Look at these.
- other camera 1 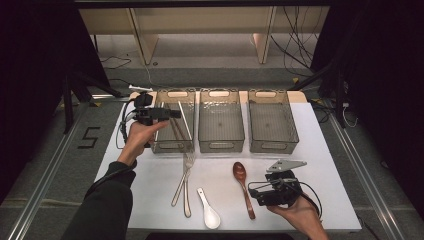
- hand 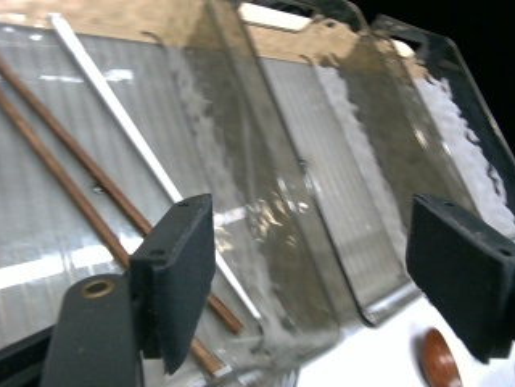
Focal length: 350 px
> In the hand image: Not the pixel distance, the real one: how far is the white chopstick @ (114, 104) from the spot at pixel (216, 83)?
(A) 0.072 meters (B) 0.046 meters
A
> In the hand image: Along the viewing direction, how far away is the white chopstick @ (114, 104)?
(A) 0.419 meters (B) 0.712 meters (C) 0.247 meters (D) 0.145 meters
C
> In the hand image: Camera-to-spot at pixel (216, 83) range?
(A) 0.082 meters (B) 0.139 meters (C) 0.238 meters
C
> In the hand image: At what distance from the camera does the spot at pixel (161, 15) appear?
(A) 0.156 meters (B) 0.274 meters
B
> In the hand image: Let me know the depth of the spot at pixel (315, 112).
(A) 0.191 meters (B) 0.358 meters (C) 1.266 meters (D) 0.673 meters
B
